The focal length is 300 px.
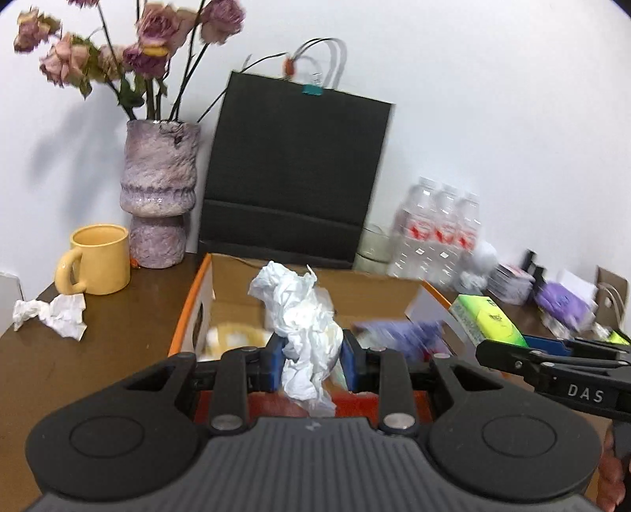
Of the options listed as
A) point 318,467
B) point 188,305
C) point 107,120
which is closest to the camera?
point 318,467

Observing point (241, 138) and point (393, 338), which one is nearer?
point (393, 338)

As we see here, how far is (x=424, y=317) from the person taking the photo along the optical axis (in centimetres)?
42.3

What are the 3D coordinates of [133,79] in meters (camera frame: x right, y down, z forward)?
(-0.289, -0.295, 0.334)

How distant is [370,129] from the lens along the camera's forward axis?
1.310ft

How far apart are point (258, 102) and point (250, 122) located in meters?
0.032

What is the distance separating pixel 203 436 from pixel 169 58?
0.393 meters

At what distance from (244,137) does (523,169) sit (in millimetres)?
664

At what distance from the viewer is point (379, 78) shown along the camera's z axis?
0.467 meters

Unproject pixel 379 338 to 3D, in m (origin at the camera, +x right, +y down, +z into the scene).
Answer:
(0.065, 0.074, 0.282)

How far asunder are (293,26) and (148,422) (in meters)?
0.586

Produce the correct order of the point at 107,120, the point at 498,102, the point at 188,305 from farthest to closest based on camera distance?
the point at 498,102
the point at 107,120
the point at 188,305

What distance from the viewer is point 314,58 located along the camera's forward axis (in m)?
0.440

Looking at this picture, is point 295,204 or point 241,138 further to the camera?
point 295,204

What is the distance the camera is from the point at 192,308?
0.865ft

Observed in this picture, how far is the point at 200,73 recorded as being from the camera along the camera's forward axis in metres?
0.417

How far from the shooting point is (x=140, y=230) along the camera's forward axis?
0.413 metres

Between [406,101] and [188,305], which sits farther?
[406,101]

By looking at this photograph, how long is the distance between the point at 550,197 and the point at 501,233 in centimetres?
22.4

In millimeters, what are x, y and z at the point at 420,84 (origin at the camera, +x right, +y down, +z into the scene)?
(210, -356, 479)

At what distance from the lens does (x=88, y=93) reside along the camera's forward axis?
0.848 ft

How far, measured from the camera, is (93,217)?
1.588ft

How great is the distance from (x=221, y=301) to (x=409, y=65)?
54.6cm
